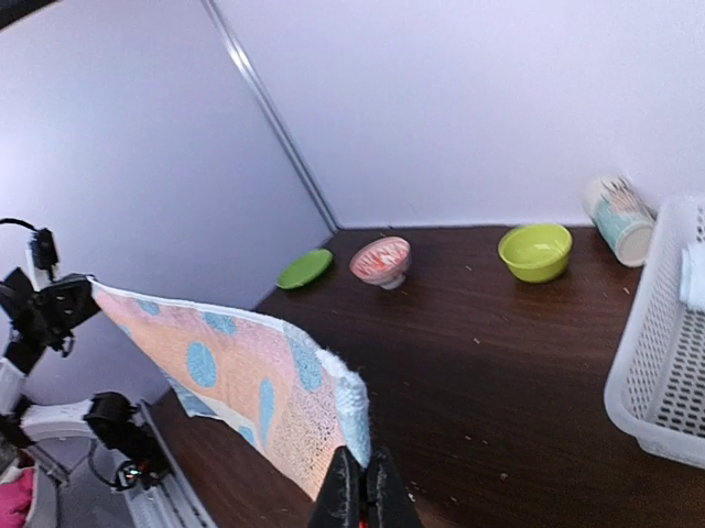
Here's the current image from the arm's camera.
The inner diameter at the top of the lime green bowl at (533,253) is 101 millimeters.
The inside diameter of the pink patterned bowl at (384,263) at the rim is 101 millimeters.
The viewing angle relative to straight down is 64 degrees.
